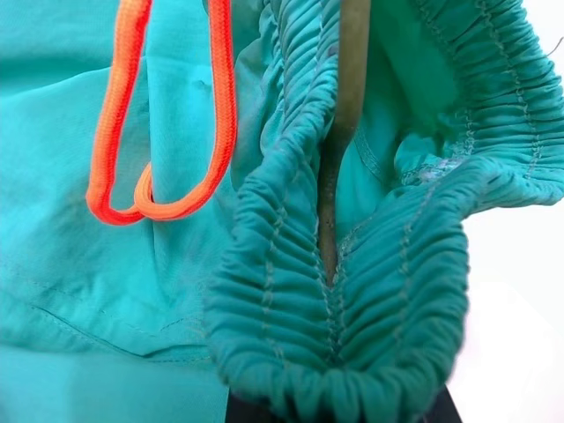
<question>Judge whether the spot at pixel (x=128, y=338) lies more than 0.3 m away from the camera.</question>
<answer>nope</answer>
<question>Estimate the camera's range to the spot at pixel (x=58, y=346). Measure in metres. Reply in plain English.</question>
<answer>In this image, the depth of the spot at pixel (x=58, y=346) is roughly 0.135 m.</answer>
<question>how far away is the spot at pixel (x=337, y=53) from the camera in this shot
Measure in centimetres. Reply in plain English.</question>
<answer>The spot at pixel (x=337, y=53) is at a depth of 8.1 cm.</answer>
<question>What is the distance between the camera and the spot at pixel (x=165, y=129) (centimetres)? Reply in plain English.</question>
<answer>The spot at pixel (x=165, y=129) appears at a camera distance of 13.5 cm.</answer>
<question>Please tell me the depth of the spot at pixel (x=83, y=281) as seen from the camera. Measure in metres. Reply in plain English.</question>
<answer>From the viewpoint of this photo, the spot at pixel (x=83, y=281) is 0.140 m away.</answer>
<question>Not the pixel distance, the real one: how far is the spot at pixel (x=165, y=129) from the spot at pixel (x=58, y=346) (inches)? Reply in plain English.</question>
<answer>Taking depth into account, the spot at pixel (x=165, y=129) and the spot at pixel (x=58, y=346) are 3.7 in apart.</answer>
